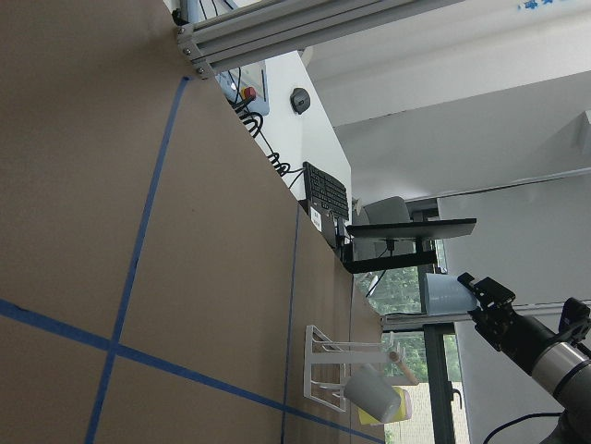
distance from camera to the spot at pixel (5, 191) = 12 in
camera depth of the spot at pixel (76, 228) = 14 in
the spot at pixel (202, 320) depth (from camera) = 20 in
Euclidean the spot at pixel (5, 191)–the spot at pixel (574, 69) = 98 in
